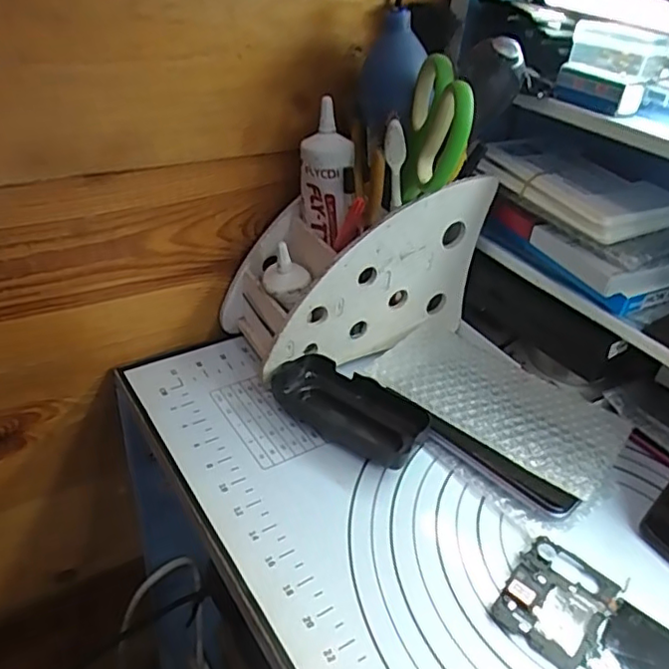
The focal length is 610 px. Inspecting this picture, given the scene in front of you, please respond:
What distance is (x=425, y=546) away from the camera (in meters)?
0.355

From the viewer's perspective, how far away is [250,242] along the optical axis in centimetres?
45.5

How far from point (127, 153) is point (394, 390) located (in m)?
0.232

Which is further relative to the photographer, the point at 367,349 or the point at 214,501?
the point at 367,349

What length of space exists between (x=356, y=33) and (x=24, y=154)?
22.8 centimetres

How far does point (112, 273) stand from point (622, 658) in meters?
0.374

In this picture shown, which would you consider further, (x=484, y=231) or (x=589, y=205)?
(x=484, y=231)

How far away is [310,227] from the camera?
1.454 feet

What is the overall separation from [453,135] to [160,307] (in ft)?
0.784

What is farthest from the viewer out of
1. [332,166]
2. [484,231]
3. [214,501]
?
[484,231]

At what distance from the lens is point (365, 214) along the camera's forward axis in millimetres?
398

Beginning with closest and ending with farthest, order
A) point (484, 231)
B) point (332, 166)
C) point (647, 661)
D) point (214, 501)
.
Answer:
point (647, 661) < point (214, 501) < point (332, 166) < point (484, 231)

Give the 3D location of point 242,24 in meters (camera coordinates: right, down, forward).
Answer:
(-0.055, -0.184, 0.360)

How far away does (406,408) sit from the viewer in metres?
0.419

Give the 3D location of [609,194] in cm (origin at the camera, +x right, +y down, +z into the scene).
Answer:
(18.5, -9.4, 40.9)

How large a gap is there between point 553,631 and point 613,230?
0.777 feet

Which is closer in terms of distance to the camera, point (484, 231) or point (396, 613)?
point (396, 613)

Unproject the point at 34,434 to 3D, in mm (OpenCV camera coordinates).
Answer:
(-220, 73, 445)

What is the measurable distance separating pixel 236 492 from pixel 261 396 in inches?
3.35

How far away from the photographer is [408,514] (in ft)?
1.223

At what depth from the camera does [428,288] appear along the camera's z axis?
469 mm

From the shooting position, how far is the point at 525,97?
38.3cm

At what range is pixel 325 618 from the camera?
31.4cm
